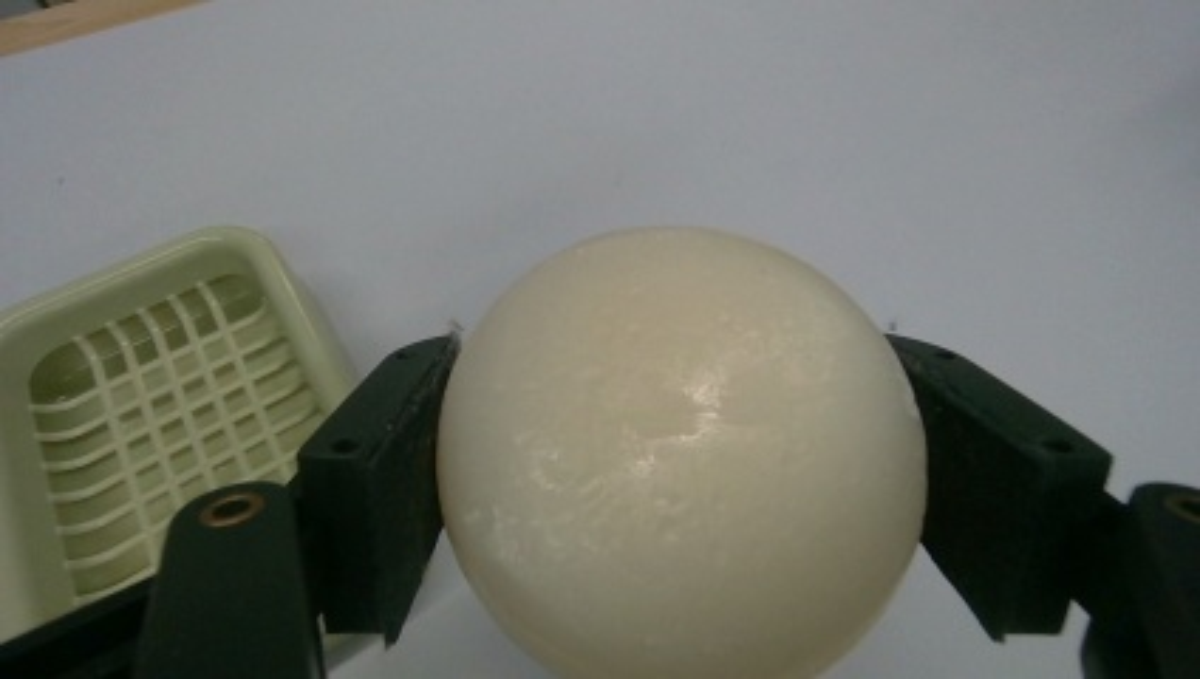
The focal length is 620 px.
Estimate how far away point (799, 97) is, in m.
0.271
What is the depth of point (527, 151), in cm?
24.9
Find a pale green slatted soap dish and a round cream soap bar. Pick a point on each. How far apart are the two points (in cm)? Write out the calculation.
Pale green slatted soap dish: pixel (176, 374), depth ≈ 17.8 cm
Round cream soap bar: pixel (680, 445), depth ≈ 7.0 cm
Difference across the image ≈ 13.3 cm
Depth difference = 17.8 - 7.0 = 10.8 cm
Distance = √(difference across the image² + depth difference²) = √(13.3² + 10.8²) = 17.1 cm
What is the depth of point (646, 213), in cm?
23.4
